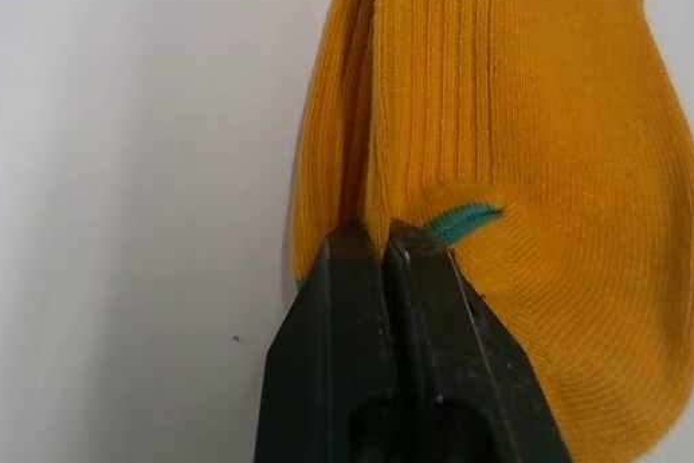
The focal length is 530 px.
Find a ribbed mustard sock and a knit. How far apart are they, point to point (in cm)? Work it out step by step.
Ribbed mustard sock: pixel (332, 160), depth ≈ 11.0 cm
Knit: pixel (529, 133), depth ≈ 11.4 cm
Gap in the image plane ≈ 4.3 cm
Depth gap = 11.4 − 11.0 = 0.4 cm
Distance = √(gap in the image plane² + depth gap²) = √(4.3² + 0.4²) = 4.3 cm
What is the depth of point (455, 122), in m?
0.11
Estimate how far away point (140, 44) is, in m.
0.13
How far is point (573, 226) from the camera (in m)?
0.11
